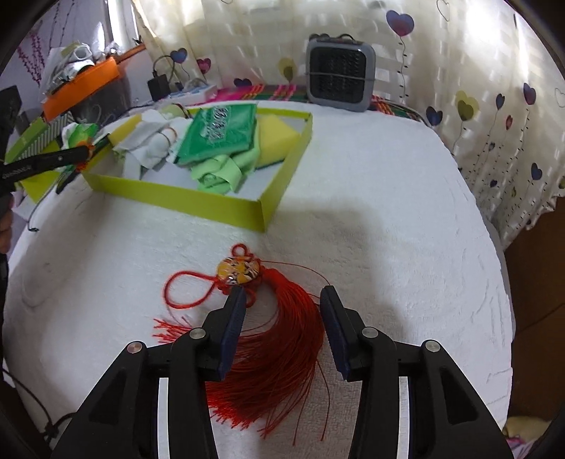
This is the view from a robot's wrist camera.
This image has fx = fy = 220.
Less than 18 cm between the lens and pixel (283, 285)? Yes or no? yes
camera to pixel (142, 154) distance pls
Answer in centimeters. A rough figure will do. roughly 18 cm
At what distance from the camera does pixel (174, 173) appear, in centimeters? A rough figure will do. roughly 21 cm
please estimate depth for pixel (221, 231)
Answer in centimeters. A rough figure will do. roughly 16 cm
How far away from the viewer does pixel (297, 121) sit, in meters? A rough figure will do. roughly 0.22 m
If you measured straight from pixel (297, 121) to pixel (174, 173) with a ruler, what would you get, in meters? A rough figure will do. roughly 0.15 m
